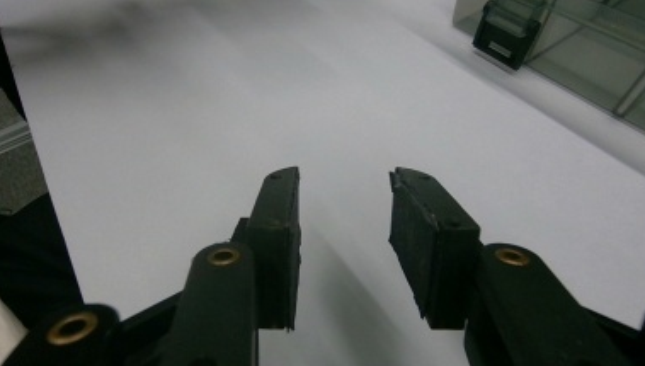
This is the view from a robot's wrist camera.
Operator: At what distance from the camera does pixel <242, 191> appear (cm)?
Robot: Close to 15.4 cm.
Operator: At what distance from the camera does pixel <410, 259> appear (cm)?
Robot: Close to 8.5 cm.
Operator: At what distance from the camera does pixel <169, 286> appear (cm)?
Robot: Close to 13.2 cm.
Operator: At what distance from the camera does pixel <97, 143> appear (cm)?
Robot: Close to 17.4 cm.
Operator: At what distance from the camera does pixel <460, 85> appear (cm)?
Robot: Close to 18.4 cm.
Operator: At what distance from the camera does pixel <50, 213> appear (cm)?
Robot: Close to 24.1 cm.
